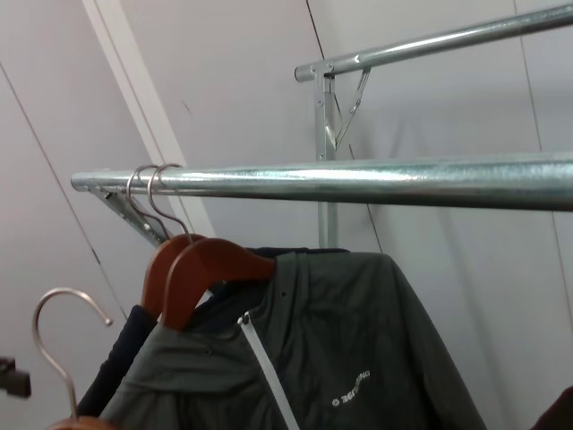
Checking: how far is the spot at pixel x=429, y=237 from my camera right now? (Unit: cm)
Roughly 124.6 centimetres.
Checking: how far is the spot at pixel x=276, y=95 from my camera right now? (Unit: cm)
Roughly 107.1 centimetres.
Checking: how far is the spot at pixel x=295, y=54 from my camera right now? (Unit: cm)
Roughly 107.8 centimetres.
